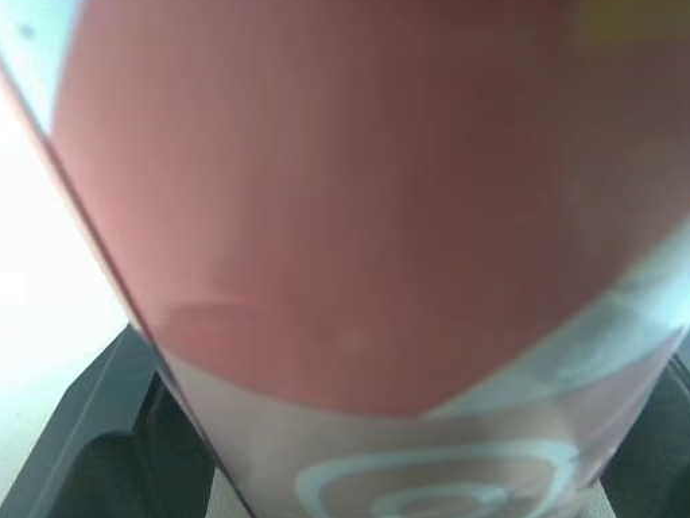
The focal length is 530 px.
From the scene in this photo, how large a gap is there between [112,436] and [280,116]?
4.2 centimetres

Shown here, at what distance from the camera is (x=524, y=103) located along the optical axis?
0.129 feet

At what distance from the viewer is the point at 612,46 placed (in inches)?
1.46

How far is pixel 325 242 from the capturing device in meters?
0.046

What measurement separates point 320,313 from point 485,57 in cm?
2.7

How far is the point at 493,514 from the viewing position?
60mm

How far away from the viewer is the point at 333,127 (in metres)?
0.041

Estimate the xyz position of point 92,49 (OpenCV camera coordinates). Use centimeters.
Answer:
(-2.0, -1.6, 4.1)

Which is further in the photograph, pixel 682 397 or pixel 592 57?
pixel 682 397

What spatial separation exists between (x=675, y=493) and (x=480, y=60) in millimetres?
56

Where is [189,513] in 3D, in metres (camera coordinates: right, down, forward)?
(-0.020, 0.033, 0.069)

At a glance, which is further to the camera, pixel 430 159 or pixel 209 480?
pixel 209 480

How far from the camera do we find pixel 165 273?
0.053m

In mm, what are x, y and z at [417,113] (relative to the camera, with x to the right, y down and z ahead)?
(6, -11, 40)

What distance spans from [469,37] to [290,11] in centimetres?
1.3

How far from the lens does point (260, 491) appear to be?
6.2 cm

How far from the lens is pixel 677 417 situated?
61 mm

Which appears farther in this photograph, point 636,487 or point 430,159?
point 636,487

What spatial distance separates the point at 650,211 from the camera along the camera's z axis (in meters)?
0.045

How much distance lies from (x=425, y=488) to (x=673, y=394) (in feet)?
0.103
